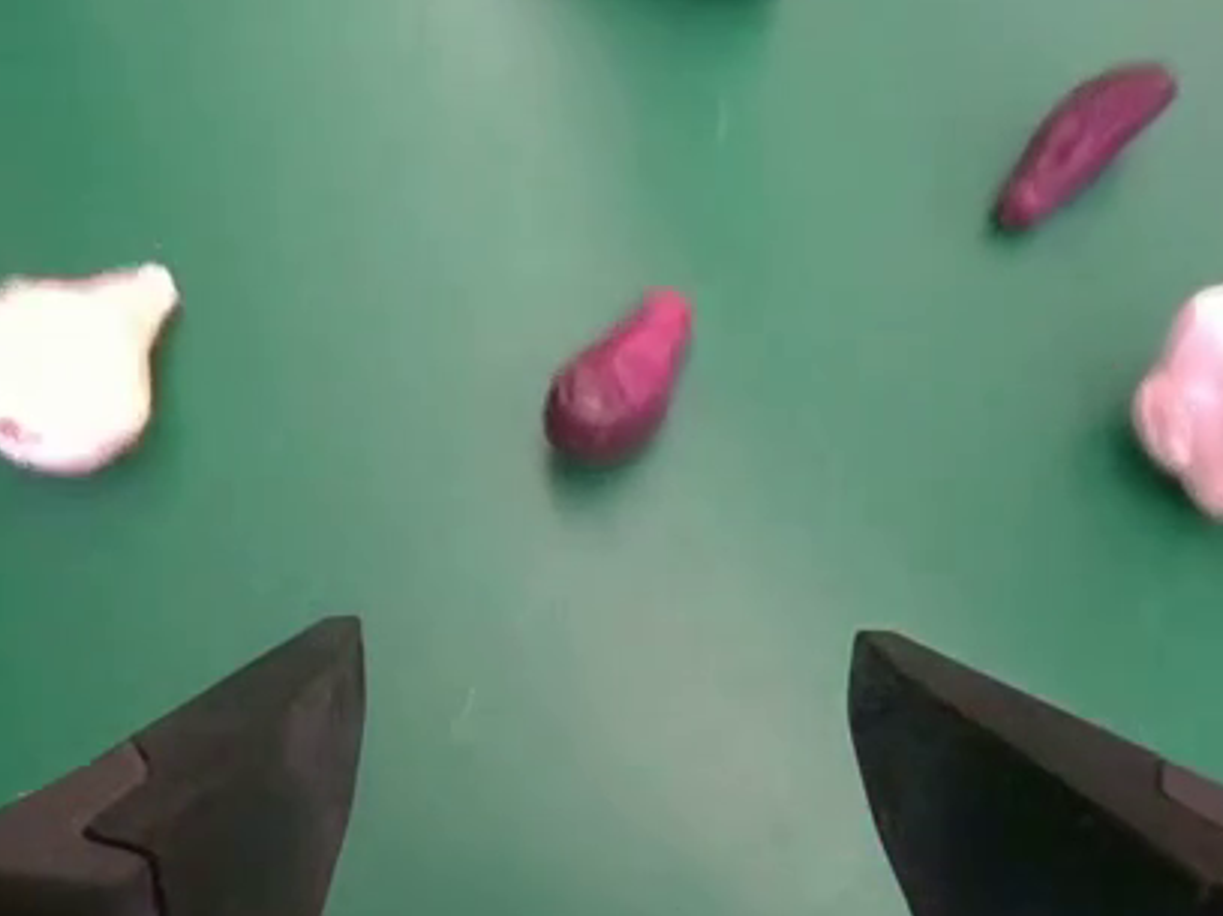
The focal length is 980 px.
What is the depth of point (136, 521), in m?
0.245
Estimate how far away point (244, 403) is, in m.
0.258
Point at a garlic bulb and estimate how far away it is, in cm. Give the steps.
Pixel: (46, 349)
Edges: (56, 279), (74, 474)
Span in pixels = sqrt((74 - 56)^2 + (474 - 279)^2) = 196 px
Actual span ≈ 4.7 cm
Distance = focal length * actual span / span in pixels = 980 * 4.7 / 196 = 23.5 cm
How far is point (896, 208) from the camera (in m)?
0.273
